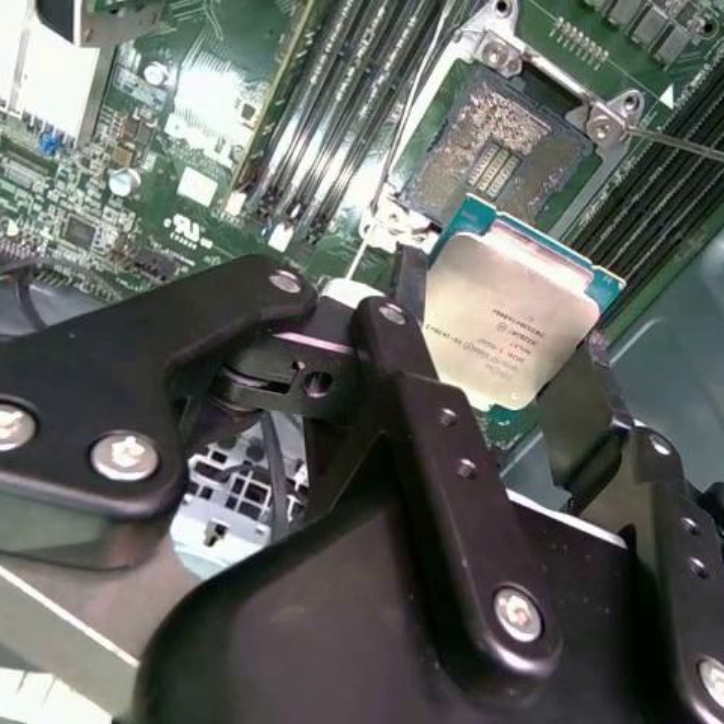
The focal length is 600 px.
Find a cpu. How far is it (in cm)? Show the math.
Location: (521, 320)
Edge pixels: (428, 267), (570, 353)
Size in the image = √((570 - 428)² + (353 - 267)²) = 166 px
Physical size ≈ 4.2 cm
Depth = focal length · physical size / size in the image = 600 · 4.2 / 166 = 15.2 cm
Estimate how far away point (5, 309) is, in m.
0.263
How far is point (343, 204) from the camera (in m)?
0.236
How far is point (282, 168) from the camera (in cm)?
22.5
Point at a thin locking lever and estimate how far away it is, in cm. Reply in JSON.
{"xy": [691, 147], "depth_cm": 17.5}
